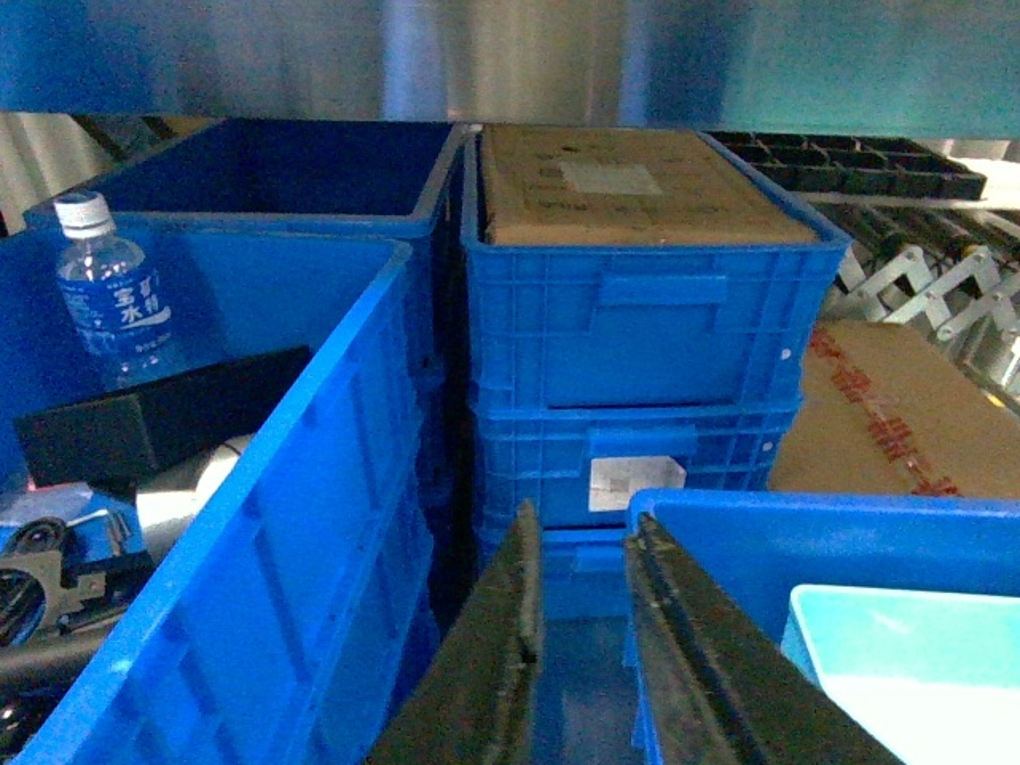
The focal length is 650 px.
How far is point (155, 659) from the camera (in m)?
0.220
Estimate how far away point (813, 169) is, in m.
1.093
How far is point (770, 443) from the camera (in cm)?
63.1
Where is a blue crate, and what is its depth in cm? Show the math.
Location: (576, 325)
Opposite edges: (470, 276), (836, 268)
Size in pixels = sqrt((836 - 470)^2 + (276 - 268)^2) = 366 px
Physical size: about 30.6 cm
Depth = focal length * physical size / size in pixels = 650 * 30.6 / 366 = 54.3 cm
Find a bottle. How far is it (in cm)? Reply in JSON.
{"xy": [121, 317], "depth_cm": 48.4}
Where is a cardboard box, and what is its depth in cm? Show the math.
Location: (561, 184)
Opposite edges: (485, 185), (753, 185)
Size in pixels = 753 - 485 = 268 px
Physical size: about 28.3 cm
Depth = focal length * physical size / size in pixels = 650 * 28.3 / 268 = 68.6 cm
